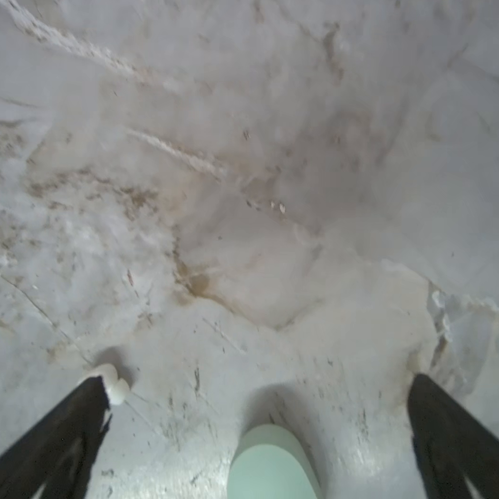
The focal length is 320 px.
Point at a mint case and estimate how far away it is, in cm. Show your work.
Position in the image: (273, 462)
Endpoints: (231, 461), (310, 461)
Size in pixels = 310 - 231 = 79 px
Actual size ~ 4.0 cm
Distance from the camera = focal length * actual size / size in pixels = 320 * 4.0 / 79 = 16.2 cm
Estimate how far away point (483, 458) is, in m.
0.064
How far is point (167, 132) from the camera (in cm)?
19.8
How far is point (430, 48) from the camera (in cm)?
18.3
